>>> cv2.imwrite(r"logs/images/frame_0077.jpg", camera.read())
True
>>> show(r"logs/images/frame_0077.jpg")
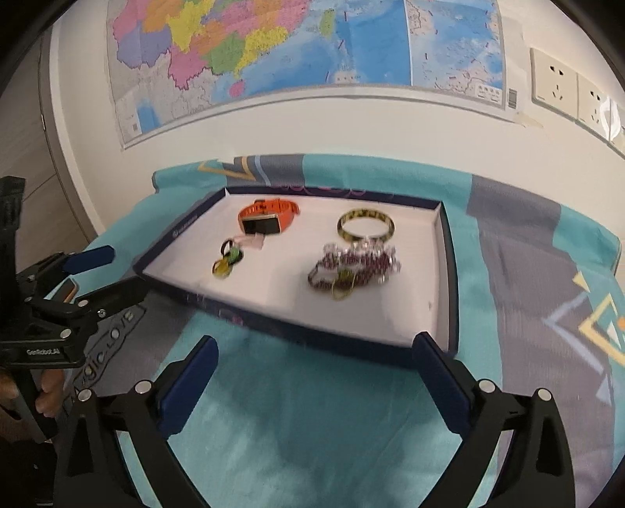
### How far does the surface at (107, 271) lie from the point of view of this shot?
26.1cm

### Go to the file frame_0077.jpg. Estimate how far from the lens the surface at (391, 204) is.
25.9cm

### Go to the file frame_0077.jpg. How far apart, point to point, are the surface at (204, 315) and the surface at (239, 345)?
4.8cm

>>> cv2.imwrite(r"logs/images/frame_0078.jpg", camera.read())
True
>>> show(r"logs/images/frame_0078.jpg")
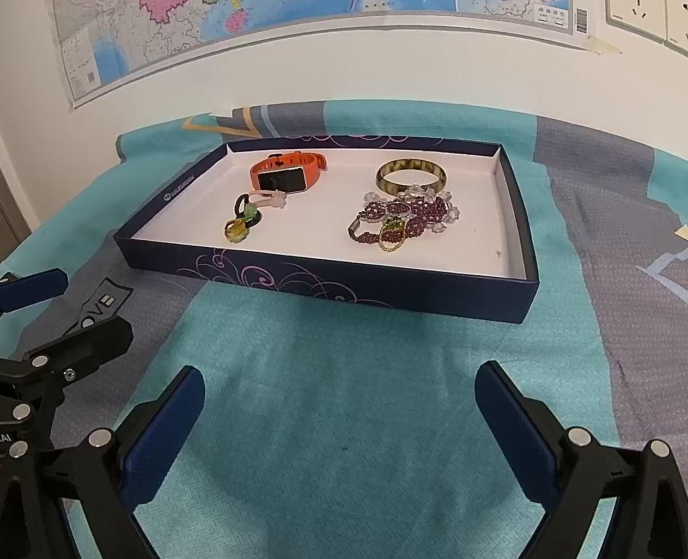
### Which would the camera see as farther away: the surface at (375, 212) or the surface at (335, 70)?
the surface at (335, 70)

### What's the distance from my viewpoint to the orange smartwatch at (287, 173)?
27.6cm

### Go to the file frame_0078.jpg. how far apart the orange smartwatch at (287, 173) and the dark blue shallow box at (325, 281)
13.7cm

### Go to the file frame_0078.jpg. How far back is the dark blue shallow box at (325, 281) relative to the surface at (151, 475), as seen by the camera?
11.8cm

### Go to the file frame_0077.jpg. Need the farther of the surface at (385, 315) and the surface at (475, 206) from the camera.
the surface at (475, 206)

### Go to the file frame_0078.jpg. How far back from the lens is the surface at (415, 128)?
35.2cm

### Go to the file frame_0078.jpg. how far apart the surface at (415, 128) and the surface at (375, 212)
18.3cm

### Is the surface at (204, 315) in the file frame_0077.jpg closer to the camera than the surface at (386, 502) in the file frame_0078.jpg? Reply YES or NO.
NO

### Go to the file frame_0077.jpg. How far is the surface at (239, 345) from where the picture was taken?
16.9cm

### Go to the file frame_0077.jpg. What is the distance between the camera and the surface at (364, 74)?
23.7cm

